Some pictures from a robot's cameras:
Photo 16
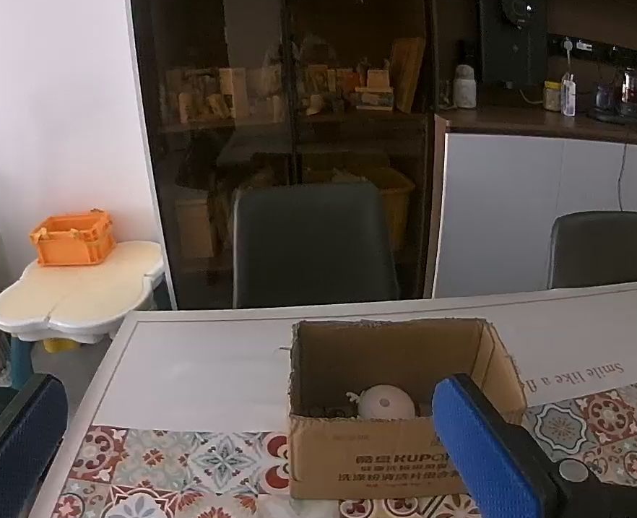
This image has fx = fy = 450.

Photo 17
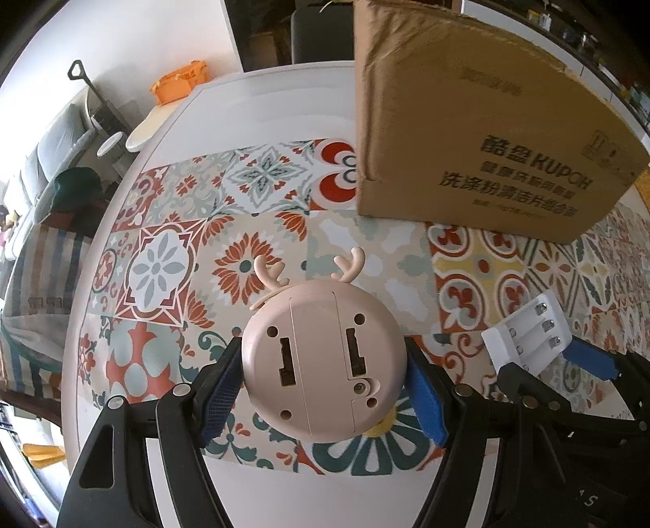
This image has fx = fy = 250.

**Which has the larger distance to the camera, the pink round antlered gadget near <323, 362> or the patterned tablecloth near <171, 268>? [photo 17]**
the patterned tablecloth

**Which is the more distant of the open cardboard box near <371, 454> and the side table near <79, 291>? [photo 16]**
the side table

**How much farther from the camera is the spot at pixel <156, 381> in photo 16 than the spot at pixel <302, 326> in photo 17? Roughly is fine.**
0.5 m

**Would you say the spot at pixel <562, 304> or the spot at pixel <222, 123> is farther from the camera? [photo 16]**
the spot at pixel <222, 123>

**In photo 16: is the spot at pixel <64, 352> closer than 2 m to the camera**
yes

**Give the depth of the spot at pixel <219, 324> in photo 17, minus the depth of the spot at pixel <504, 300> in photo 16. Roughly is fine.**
-0.7 m

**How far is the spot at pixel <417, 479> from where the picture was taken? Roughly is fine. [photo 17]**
around 0.1 m

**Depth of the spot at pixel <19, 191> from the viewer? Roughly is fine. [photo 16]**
around 1.6 m

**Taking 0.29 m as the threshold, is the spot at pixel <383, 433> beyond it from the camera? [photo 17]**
no

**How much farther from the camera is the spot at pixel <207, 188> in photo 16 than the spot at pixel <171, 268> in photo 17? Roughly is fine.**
1.2 m

